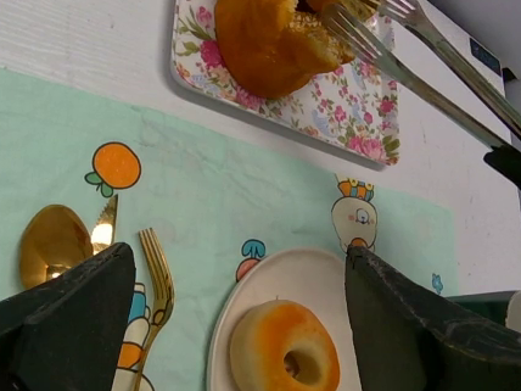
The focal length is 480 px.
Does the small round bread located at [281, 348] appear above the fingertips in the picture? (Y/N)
N.
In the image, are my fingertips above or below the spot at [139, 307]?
Above.
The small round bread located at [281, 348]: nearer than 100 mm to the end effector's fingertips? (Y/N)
N.
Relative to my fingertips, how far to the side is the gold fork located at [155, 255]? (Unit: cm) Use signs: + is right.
-6.5
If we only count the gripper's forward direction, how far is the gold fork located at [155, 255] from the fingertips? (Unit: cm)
9.9
